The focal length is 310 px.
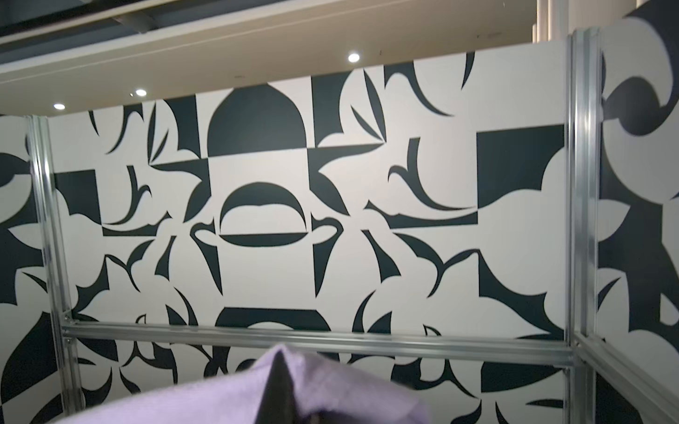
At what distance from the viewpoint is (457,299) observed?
0.633 metres

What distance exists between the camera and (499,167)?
58.6cm

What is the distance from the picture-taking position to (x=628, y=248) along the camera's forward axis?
19.05 inches

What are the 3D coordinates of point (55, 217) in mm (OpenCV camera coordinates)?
(-752, 12, 766)

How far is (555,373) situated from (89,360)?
1.110 m

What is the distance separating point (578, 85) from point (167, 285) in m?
0.908

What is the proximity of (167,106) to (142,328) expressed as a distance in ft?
1.705

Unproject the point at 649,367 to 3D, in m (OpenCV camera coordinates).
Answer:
(0.415, 0.195, 0.464)

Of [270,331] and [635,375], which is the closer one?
[635,375]

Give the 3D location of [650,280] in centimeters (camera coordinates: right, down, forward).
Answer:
(40.5, 8.3, 44.8)

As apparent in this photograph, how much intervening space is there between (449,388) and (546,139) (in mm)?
485

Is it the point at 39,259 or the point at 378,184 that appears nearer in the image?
the point at 378,184

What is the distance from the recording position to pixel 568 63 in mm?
542

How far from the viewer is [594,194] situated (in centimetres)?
54.1

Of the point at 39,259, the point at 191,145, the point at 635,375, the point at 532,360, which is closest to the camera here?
the point at 635,375

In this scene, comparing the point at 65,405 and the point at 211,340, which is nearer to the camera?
the point at 211,340

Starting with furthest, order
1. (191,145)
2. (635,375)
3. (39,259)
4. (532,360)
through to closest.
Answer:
(39,259) > (191,145) > (532,360) > (635,375)

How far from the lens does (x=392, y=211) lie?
626mm

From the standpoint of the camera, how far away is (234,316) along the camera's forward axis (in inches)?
28.46

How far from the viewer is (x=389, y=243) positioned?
0.637 meters

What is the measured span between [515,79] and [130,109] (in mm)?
810

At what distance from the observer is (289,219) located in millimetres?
665

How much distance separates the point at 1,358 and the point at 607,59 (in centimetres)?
131.5
